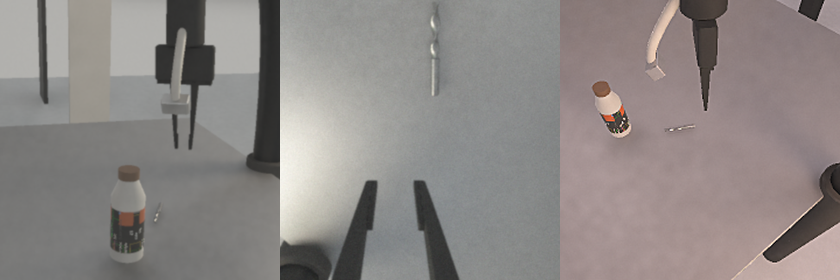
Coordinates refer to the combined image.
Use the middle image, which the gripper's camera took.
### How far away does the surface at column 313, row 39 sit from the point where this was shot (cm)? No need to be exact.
16

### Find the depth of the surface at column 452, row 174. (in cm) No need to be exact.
23

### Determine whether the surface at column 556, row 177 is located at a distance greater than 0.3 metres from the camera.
Nope

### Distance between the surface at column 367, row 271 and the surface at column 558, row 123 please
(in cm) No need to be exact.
32

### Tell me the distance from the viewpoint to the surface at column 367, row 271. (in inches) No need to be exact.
12

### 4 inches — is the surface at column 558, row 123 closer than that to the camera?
Nope

